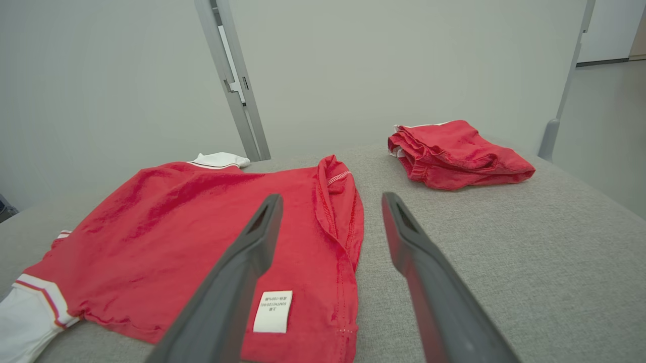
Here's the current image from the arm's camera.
Is the point at (583, 19) less than 15 inches away from where the picture was taken?
(a) No
(b) Yes
Answer: a
Quick one: depth of the point at (84, 80)?
(a) 27.1 inches
(b) 74.9 inches
(c) 45.1 inches
Answer: a
I want the one farther from the camera, the point at (145, 228) or the point at (460, 17).
(a) the point at (460, 17)
(b) the point at (145, 228)
Answer: a
What depth does the camera see the point at (61, 87) at?
(a) 27.3 inches
(b) 7.9 inches
(c) 18.1 inches
(d) 12.0 inches
Answer: a
Is the point at (490, 281) or is the point at (159, 57) the farther one from the camera?
(a) the point at (159, 57)
(b) the point at (490, 281)
Answer: a
